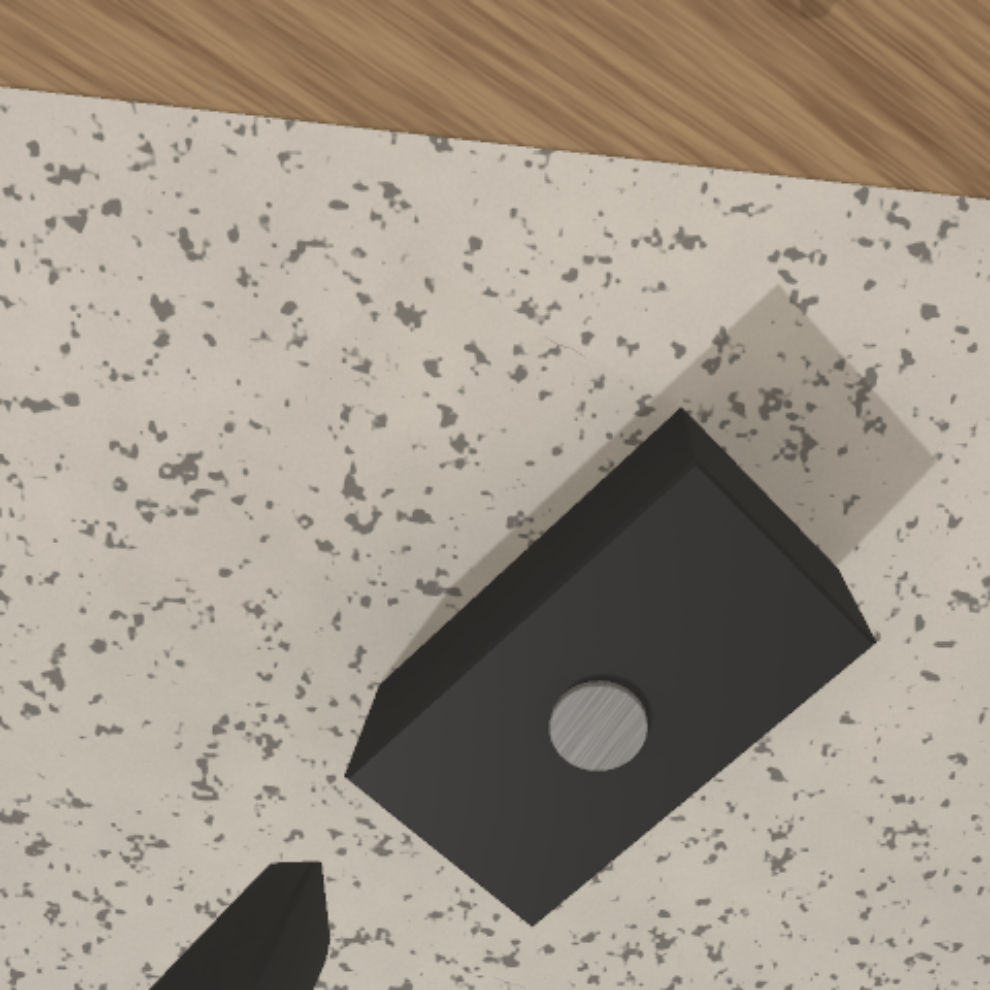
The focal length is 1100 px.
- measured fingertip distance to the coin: 3.9 inches.
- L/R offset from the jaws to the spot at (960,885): Right 2.7 inches.
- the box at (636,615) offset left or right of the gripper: Left 0.4 inches.
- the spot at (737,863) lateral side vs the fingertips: Right.
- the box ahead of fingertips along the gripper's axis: 3.7 inches.
